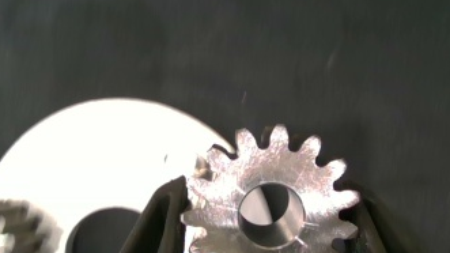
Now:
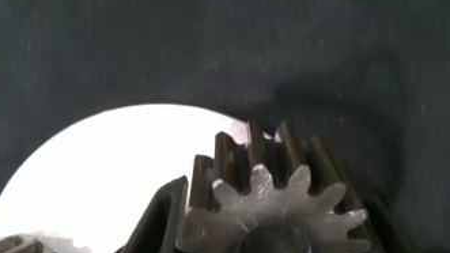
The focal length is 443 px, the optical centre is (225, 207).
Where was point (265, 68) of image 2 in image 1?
[188, 61]
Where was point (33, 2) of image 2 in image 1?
[10, 22]
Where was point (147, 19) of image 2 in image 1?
[97, 30]
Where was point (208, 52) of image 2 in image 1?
[144, 51]
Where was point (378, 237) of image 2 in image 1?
on the gripper
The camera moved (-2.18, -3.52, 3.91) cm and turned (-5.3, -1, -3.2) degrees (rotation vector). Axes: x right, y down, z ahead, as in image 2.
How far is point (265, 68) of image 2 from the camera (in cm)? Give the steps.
Same point in image 1: (188, 61)
Lens distortion: small
With the camera's turn undone = (188, 61) rotated by (5.3, 1, 3.2) degrees = (204, 13)
Disparity in x = 204 - 265 = -61 px
Pixels from centre = 204 - 225 = -21 px
Depth = (focal length · move right - pixels from centre · move ahead) / disparity = (443 · (-2.18) - (-21) · 3.91) / (-61) = (-965.74 - (-82.11)) / (-61) = -883.63 / (-61) = 14.5 cm
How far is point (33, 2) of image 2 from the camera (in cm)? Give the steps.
Same point in image 1: (10, 22)
Lens distortion: small
With the camera's turn undone = (10, 22) rotated by (5.3, 1, 3.2) degrees = (22, -39)
Disparity in y = -39 - 2 = -41 px
Pixels from centre = -39 - 207 = -246 px
Depth = (focal length · move down - pixels from centre · move ahead) / disparity = (443 · (-3.52) - (-246) · 3.91) / (-41) = (-1559.36 - (-961.86)) / (-41) = -597.5 / (-41) = 14.6 cm
